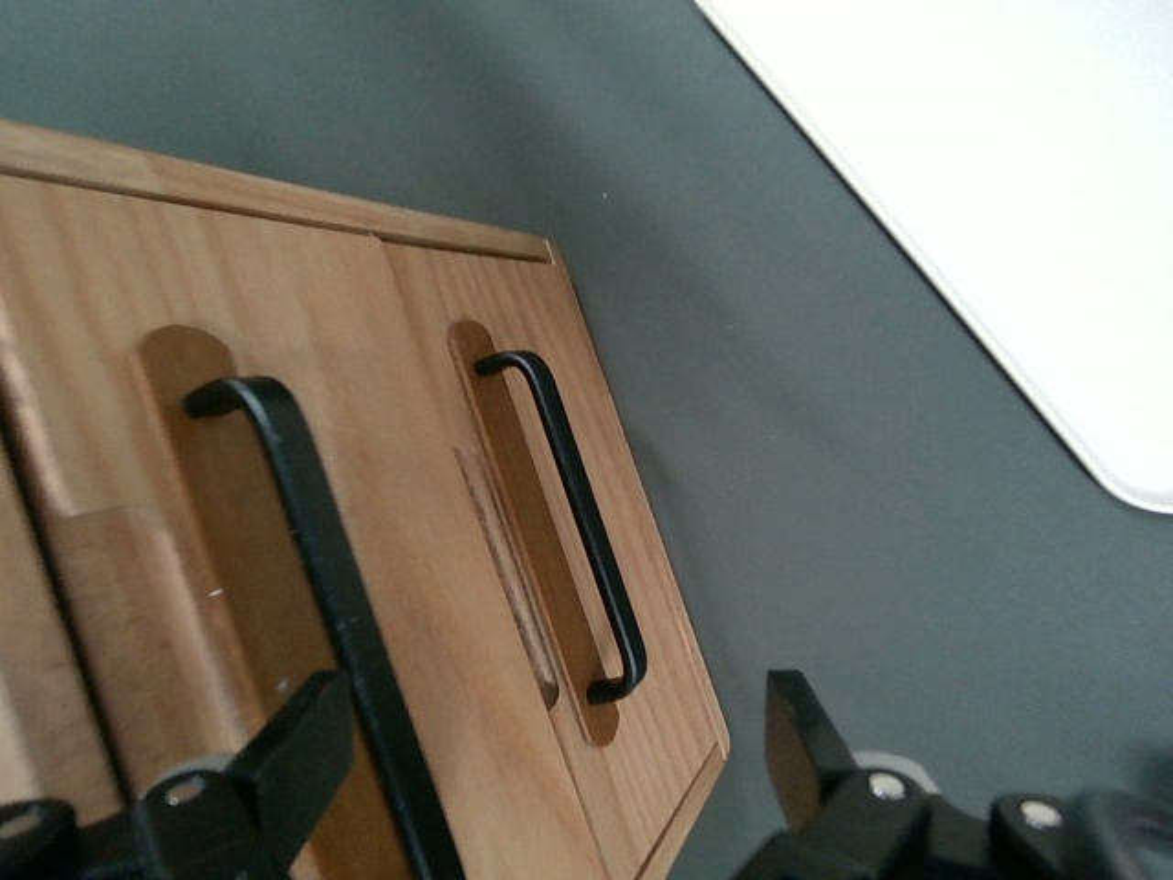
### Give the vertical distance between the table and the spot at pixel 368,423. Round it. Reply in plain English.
It's 21 cm up.

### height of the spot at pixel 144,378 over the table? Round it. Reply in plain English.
It's 29 cm up.

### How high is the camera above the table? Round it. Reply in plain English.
The camera is at 40 cm.

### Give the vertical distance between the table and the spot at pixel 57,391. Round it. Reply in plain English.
Its height is 31 cm.

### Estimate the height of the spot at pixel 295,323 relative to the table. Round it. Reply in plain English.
Its height is 23 cm.

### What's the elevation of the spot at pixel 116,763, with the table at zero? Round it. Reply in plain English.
It's 32 cm up.

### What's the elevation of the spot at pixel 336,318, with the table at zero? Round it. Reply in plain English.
Its height is 21 cm.

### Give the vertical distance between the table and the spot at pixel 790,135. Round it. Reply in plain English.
It's 0 cm up.

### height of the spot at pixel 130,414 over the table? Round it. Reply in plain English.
It's 29 cm up.

